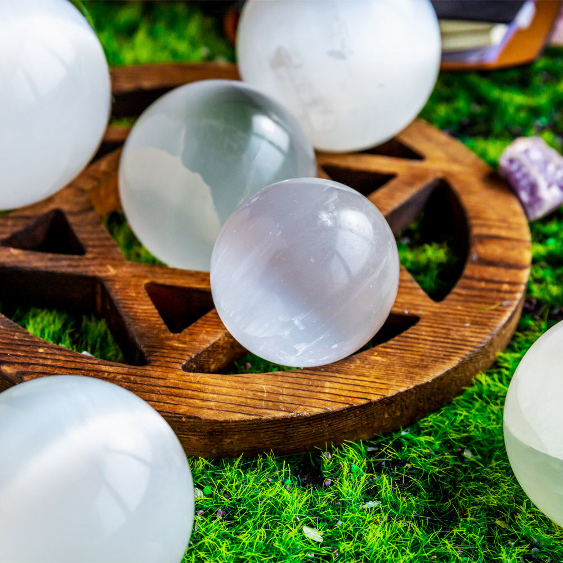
Operator: What depth would a depth sensor at the camera report for the book at (470, 34), in cm?
Robot: 47.4 cm.
Operator: What depth would a depth sensor at the camera report for the frosted glass-like sphere at (205, 164), in cm?
Robot: 32.7 cm.
Operator: What depth would a depth sensor at the camera report for the spot at pixel (476, 383), in cm?
Robot: 33.7 cm.
Operator: What depth would a depth sensor at the camera report for the spot at pixel (436, 322), in cm?
Robot: 33.6 cm.
Operator: What depth would a depth sensor at the camera report for the spot at pixel (58, 402), in cm?
Robot: 26.9 cm.
Operator: What depth would a depth sensor at the camera report for the spot at pixel (292, 92), in cm?
Robot: 37.0 cm.
Operator: What distance is there between the frosted glass-like sphere at (205, 164) and the book at (470, 34), in cm?
Robot: 19.6 cm.
Operator: Not the pixel distance, the real one: how far is the spot at pixel (292, 92) from the spot at pixel (58, 402), in cm?
Robot: 15.2 cm.
